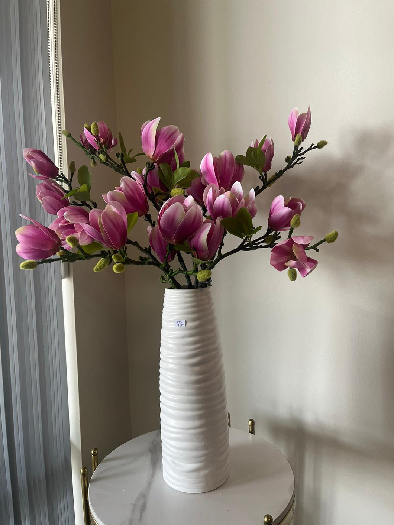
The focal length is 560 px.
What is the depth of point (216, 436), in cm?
110.6
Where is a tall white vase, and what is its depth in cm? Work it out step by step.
Position in the image: (191, 393)
Endpoints: (187, 289), (198, 491)
Size in pixels = sqrt((198 - 187)**2 + (491 - 289)**2) = 202 px
Actual size ~ 39.4 cm
Depth = focal length * actual size / size in pixels = 560 * 39.4 / 202 = 109.2 cm
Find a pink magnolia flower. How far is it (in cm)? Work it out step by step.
Position in the image: (228, 201)
Endpoints: (204, 200), (254, 202)
Size in pixels = sqrt((254 - 204)**2 + (202 - 200)**2) = 50 px
Actual size ~ 9.4 cm
Depth = focal length * actual size / size in pixels = 560 * 9.4 / 50 = 105.3 cm
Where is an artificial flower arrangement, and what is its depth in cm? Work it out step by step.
Position in the image: (173, 202)
Endpoints: (23, 215), (335, 233)
Size in pixels = sqrt((335 - 23)**2 + (233 - 215)**2) = 313 px
Actual size ~ 58.8 cm
Depth = focal length * actual size / size in pixels = 560 * 58.8 / 313 = 105.2 cm
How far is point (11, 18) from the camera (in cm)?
115.2
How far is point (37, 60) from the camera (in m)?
1.22
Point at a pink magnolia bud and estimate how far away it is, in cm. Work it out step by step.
Position in the image: (40, 164)
Endpoints: (25, 148), (55, 178)
Size in pixels = sqrt((55 - 25)**2 + (178 - 148)**2) = 42 px
Actual size ~ 8.1 cm
Depth = focal length * actual size / size in pixels = 560 * 8.1 / 42 = 108.0 cm
